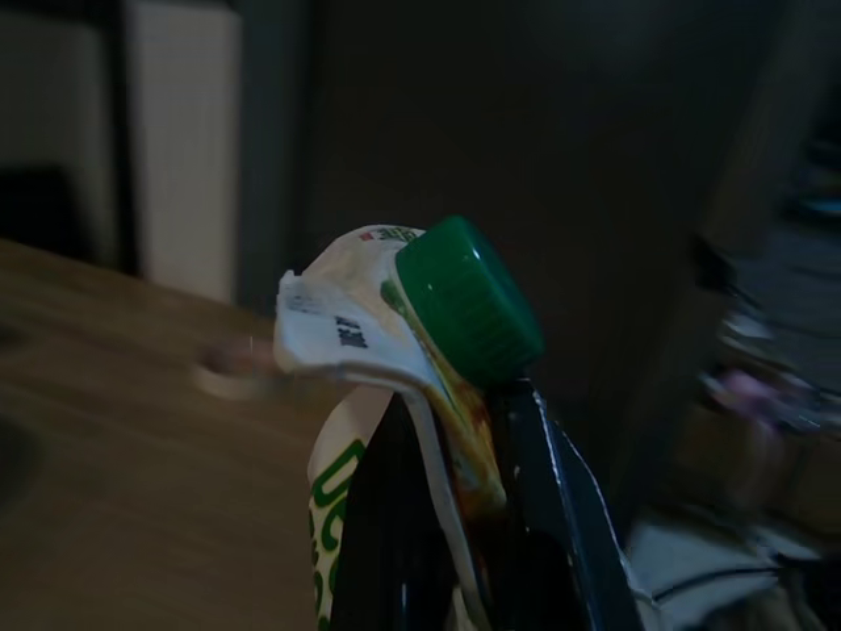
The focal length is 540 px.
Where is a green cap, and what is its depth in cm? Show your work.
Location: (468, 303)
Edges: (424, 234), (514, 376)
Apparent span = sqrt((514 - 424)^2 + (376 - 234)^2) = 168 px
True span ≈ 2.6 cm
Depth = focal length * true span / apparent span = 540 * 2.6 / 168 = 8.4 cm
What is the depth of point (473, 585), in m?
0.07
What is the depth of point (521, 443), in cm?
7.0
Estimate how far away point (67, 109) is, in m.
0.83
